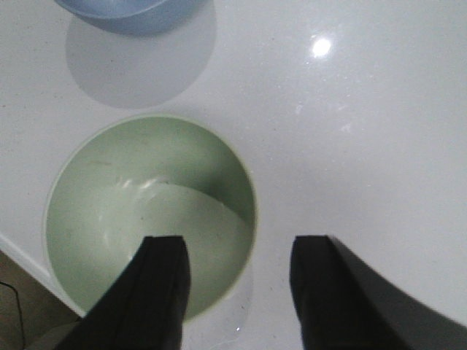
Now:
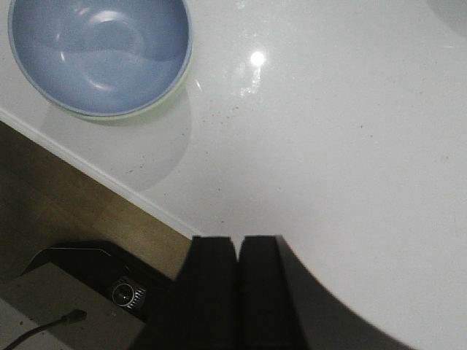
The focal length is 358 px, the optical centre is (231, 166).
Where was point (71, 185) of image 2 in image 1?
hidden
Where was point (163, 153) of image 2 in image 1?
[218, 337]
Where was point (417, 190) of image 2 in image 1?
out of view
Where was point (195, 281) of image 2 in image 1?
on the gripper
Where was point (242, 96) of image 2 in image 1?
hidden
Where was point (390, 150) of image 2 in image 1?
out of view
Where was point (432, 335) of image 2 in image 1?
out of view
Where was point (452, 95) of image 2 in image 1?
out of view
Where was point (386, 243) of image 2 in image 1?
out of view
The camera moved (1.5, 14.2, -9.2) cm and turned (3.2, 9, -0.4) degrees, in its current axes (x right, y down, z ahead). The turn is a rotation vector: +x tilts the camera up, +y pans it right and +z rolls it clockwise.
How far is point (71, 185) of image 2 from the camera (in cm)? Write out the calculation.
Match in image 1: hidden, so can't triangulate
Estimated depth ~ 106.7 cm
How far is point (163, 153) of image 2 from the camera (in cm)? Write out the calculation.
Match in image 1: (218, 337)
Lens distortion: small
Without the rotation = (218, 337) rotated by (-3.2, -9, 0.4) degrees = (158, 366)
Parallax in y = 366 - 153 = 213 px
Pixels from centre = 366 - 166 = 200 px
Depth = (focal length * move down - pixels from centre * move ahead) / parallax = (358 * 14.2 - 200 * (-9.2)) / 213 = (5083.6 - (-1840)) / 213 = 6923.6 / 213 = 32.5 cm
